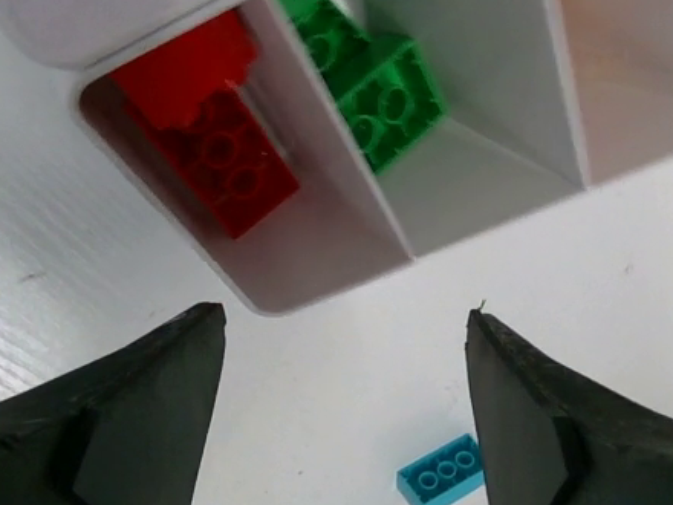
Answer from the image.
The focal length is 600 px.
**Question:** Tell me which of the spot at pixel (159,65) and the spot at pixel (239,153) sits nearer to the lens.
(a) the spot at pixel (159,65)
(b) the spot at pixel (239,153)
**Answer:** a

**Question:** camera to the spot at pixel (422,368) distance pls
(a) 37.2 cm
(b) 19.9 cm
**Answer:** a

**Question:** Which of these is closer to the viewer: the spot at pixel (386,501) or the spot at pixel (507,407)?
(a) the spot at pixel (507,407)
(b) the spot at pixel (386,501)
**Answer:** a

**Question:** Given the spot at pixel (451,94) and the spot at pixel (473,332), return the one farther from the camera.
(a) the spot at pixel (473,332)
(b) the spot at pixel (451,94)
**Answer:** b

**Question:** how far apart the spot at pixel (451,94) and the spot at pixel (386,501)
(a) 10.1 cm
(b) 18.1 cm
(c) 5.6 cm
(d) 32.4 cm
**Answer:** d

